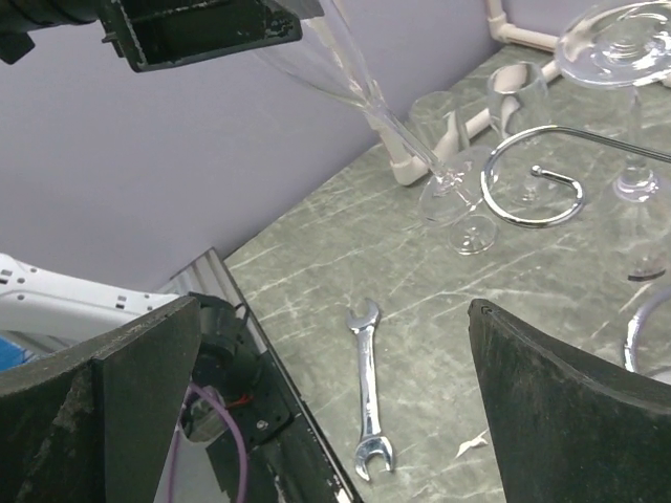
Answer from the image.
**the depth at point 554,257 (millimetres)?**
Maybe 542 mm.

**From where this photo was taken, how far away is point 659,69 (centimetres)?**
Around 19.7 cm.

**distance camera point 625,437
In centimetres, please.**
I'd say 6.3 cm.

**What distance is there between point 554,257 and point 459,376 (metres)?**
I get 0.188 m.

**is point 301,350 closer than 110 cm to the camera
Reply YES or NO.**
YES

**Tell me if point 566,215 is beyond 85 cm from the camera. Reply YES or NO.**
NO

